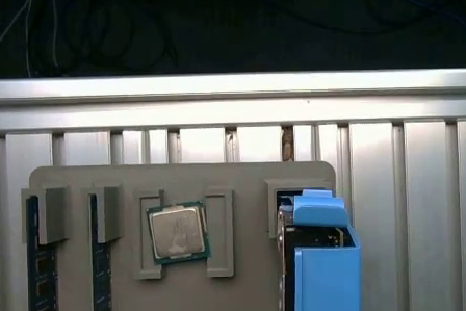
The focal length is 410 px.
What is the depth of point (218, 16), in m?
1.09
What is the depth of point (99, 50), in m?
1.09
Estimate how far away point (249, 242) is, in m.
0.29
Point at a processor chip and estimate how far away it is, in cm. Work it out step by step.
Pixel: (177, 226)
Endpoints: (151, 236), (206, 228)
Size in the image = √((206 − 151)² + (236 − 228)²) = 56 px
Physical size ≈ 3.6 cm
Distance from the camera = focal length × physical size ÷ size in the image = 410 × 3.6 ÷ 56 = 26.4 cm
